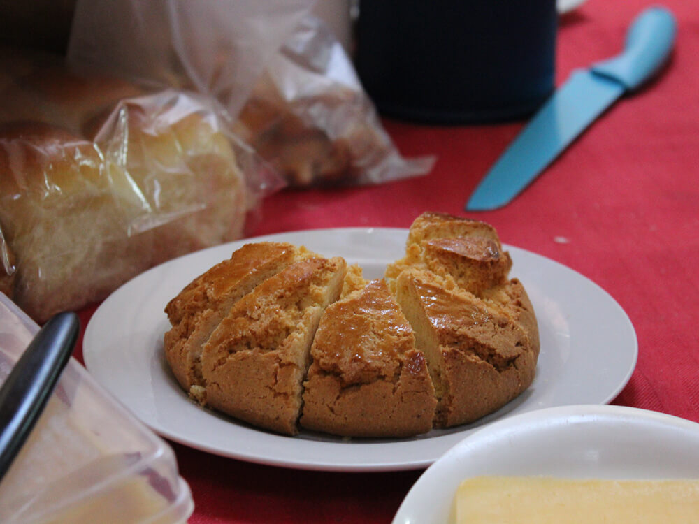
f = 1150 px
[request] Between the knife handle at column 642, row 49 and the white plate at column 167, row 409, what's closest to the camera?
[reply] the white plate
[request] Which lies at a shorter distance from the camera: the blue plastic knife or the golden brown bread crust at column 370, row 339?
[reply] the golden brown bread crust
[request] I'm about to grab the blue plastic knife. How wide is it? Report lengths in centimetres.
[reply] 3.5 centimeters
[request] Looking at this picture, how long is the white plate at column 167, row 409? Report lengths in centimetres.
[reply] 23.6 centimeters
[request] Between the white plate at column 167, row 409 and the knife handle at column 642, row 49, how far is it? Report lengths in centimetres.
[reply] 59.8 centimeters
